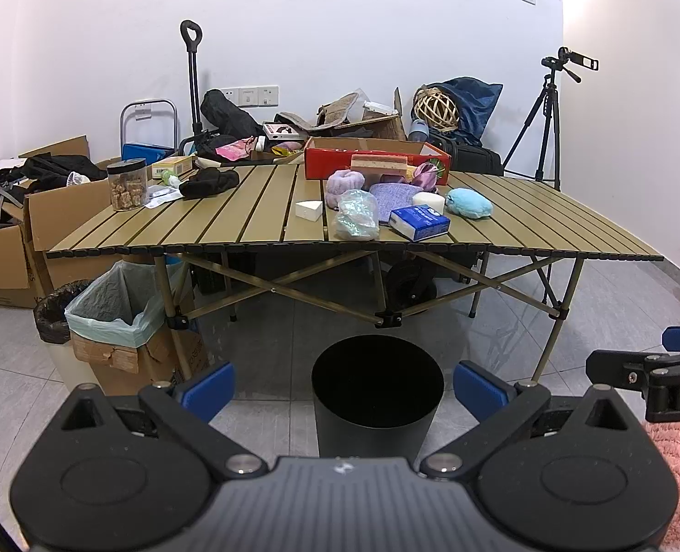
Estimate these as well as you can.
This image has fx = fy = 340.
Compared with point <235, 144>, is point <420, 71> closer to the camera? Write 1 for yes and 0 for no. Answer: 0
Report the depth value at point <460, 162>. Give it in centimetres. Answer: about 111.2 centimeters
Judging from the image, how far is point <175, 124> from point <420, 71> (centimetres)? Answer: about 111.3 centimeters
Measure how much further back point <175, 124> is relative to point <181, 188>. Give it in centimetres. Answer: about 69.0 centimeters
Could you check which is nearer to the camera, point <451, 208> or point <392, 45>? Answer: point <451, 208>
